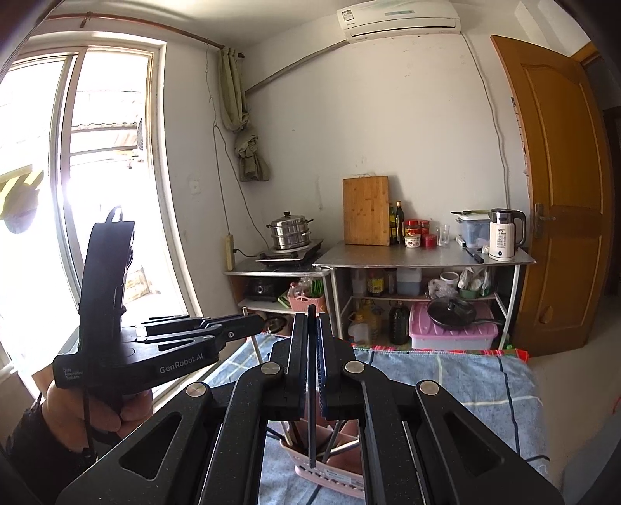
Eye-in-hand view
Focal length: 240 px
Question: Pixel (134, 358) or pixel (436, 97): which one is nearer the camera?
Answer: Pixel (134, 358)

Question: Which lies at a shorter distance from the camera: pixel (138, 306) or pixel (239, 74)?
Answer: Pixel (239, 74)

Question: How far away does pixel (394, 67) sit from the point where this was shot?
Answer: 1.11 meters

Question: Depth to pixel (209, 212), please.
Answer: 1.40 meters

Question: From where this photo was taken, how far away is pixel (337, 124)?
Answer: 1.41 meters

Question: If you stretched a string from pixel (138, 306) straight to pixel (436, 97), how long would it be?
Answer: 4.22 meters

